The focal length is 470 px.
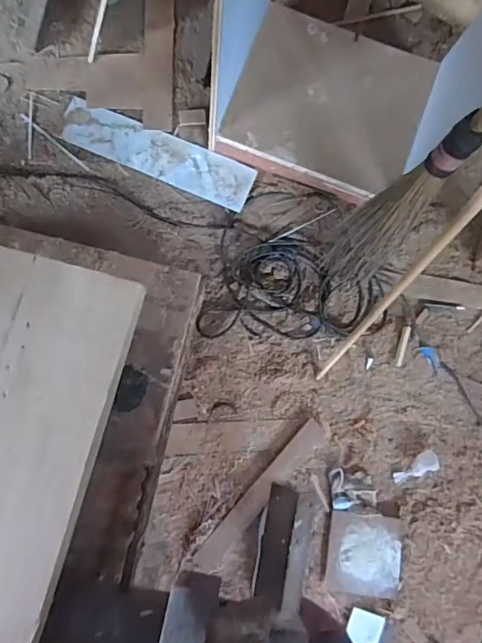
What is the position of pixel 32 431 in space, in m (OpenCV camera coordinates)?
(-0.195, 0.102, 0.435)

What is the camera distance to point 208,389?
1315 millimetres

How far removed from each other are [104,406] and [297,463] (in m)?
0.974

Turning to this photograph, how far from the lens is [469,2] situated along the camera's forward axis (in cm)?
148.8

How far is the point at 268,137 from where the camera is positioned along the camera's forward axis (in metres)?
1.392

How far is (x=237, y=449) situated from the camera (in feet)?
4.286

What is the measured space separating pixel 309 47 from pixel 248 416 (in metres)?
1.100

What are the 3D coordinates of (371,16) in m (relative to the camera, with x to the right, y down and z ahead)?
(0.440, -1.032, 1.556)

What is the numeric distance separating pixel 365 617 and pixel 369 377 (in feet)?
2.068

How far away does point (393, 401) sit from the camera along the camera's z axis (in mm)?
1360

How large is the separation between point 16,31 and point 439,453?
1851 mm

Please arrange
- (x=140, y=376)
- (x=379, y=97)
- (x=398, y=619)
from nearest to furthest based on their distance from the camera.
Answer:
(x=140, y=376), (x=398, y=619), (x=379, y=97)

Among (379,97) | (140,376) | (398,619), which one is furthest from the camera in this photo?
(379,97)

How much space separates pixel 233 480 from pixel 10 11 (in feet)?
5.415

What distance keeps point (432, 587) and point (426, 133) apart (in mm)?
1241

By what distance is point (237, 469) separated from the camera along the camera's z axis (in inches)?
51.29

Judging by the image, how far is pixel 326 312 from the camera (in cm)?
137.6

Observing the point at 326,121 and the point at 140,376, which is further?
the point at 326,121

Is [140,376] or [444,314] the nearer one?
[140,376]

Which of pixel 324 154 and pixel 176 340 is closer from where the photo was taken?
pixel 176 340

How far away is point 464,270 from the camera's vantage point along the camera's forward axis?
146.6cm

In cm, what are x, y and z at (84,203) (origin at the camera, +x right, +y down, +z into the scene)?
(-48.1, -36.1, 140.9)

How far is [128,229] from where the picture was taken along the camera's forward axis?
1.406 metres
